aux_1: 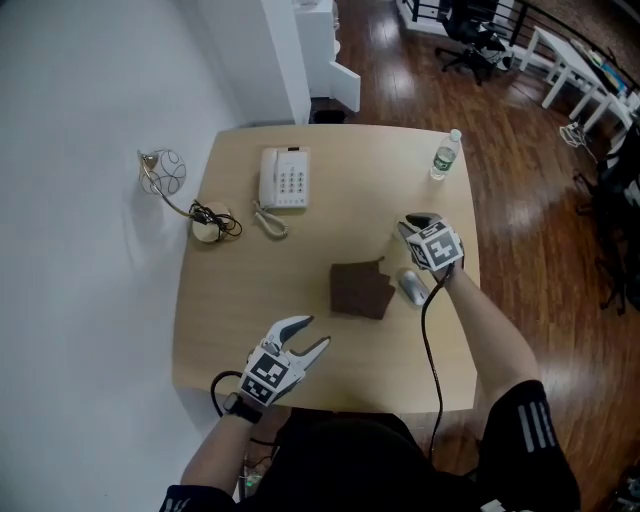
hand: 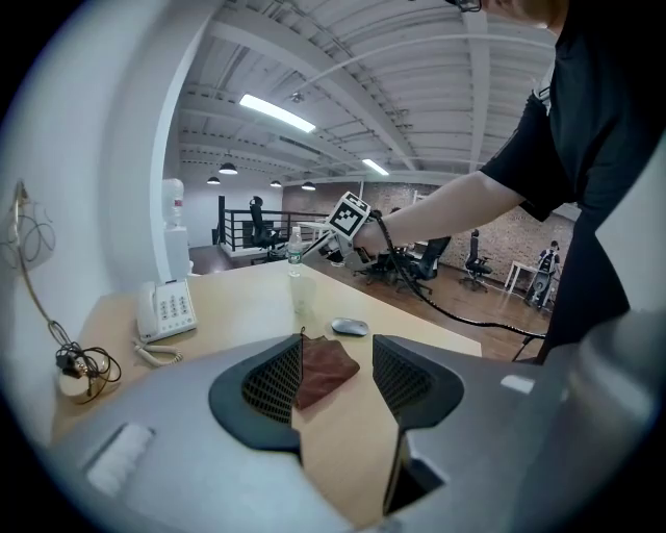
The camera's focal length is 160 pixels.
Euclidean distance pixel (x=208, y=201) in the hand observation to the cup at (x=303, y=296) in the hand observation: 5.66 m.
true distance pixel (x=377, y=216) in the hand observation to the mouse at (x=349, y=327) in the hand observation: 0.30 m.
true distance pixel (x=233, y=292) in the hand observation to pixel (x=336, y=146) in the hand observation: 4.55 m.
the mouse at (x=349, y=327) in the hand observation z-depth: 0.42 m.
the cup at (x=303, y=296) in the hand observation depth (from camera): 0.47 m.
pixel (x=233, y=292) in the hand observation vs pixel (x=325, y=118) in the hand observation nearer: Pixel (x=233, y=292) in the hand observation.
